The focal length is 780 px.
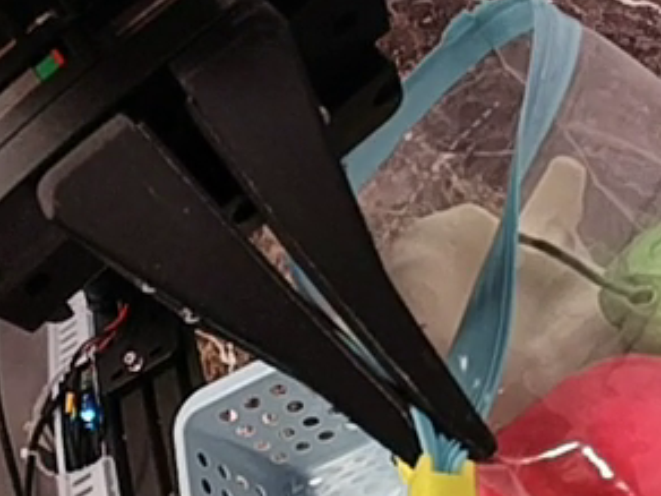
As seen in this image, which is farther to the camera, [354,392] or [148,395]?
[148,395]

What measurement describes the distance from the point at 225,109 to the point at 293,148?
0.039 feet

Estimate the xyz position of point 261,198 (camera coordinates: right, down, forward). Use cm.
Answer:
(-1.0, -0.7, 11.6)

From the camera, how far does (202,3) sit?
122mm

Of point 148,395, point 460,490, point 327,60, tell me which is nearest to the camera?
point 460,490

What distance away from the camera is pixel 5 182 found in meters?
0.12

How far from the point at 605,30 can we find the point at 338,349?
47.8 centimetres

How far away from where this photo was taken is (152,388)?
1.681 feet

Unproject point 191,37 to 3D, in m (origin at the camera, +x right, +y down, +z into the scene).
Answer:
(-0.023, -0.033, 0.119)

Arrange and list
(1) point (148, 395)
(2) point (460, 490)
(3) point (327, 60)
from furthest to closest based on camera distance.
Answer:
1. (1) point (148, 395)
2. (3) point (327, 60)
3. (2) point (460, 490)

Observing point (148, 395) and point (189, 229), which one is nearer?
point (189, 229)

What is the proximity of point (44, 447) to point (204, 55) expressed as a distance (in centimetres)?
48.1

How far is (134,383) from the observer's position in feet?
1.69

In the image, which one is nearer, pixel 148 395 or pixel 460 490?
pixel 460 490

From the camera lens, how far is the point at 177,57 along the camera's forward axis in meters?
0.12

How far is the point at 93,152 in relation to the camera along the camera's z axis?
0.374 ft

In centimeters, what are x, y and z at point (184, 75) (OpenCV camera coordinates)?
(-2.3, -2.6, 11.7)

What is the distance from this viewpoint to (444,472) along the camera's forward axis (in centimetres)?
11.2

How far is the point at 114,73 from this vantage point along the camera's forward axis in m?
0.12

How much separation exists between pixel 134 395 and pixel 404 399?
0.42m

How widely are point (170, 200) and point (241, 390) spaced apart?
256 mm

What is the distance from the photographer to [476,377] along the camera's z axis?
0.14 meters

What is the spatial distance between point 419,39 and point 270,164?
52.8 centimetres
